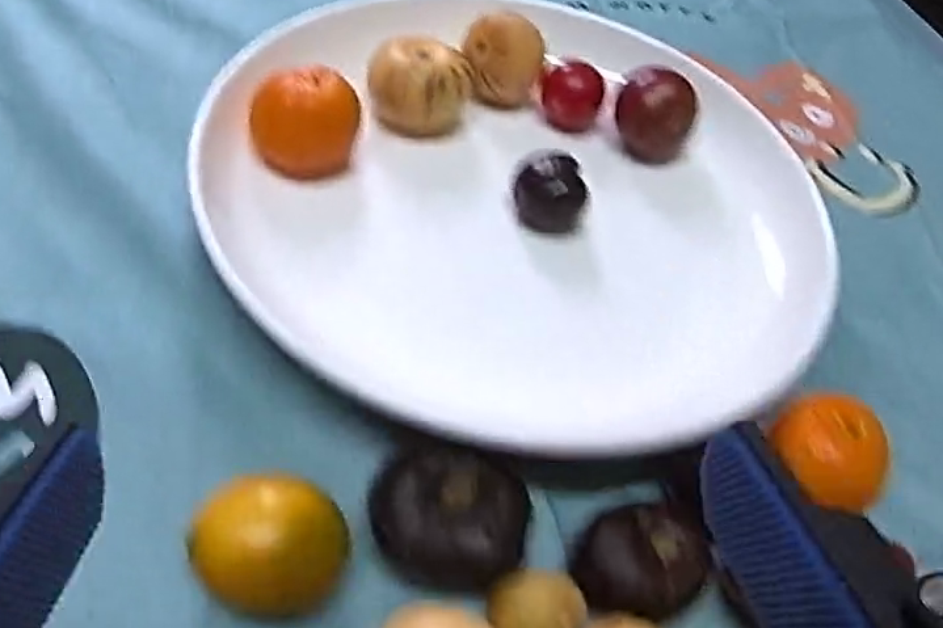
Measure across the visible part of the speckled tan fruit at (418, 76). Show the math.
True span: about 4.6 cm
Opposite edges: (418, 36), (418, 138)
Span in pixels = 138 - 36 = 102 px
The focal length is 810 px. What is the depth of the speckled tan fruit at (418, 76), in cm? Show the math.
Depth = focal length * true span / span in pixels = 810 * 4.6 / 102 = 36.5 cm
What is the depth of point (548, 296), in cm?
29.3
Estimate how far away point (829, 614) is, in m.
0.073
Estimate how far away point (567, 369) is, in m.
0.268
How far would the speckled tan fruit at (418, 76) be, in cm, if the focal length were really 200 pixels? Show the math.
Depth = focal length * true span / span in pixels = 200 * 4.6 / 102 = 9.0 cm
